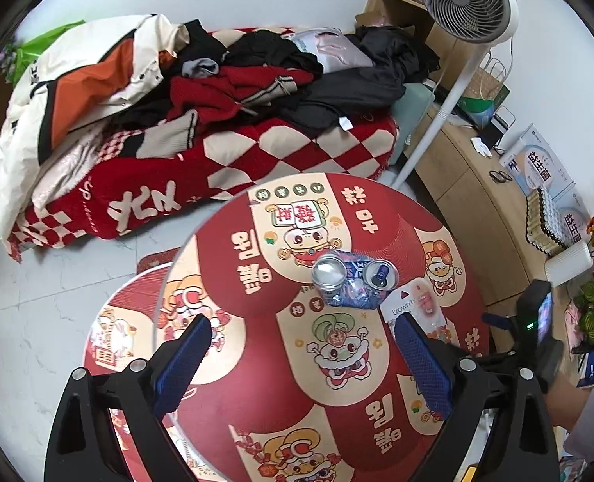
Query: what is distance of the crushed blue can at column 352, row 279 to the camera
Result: Approximately 34.0 cm.
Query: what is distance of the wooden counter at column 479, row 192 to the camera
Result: Approximately 59.8 cm.
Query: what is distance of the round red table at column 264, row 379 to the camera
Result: Approximately 27.1 cm.
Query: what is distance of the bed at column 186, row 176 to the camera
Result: Approximately 62.0 cm.
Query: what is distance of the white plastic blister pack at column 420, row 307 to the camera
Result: Approximately 33.9 cm.
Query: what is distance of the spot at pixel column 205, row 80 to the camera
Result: Approximately 54.0 cm.
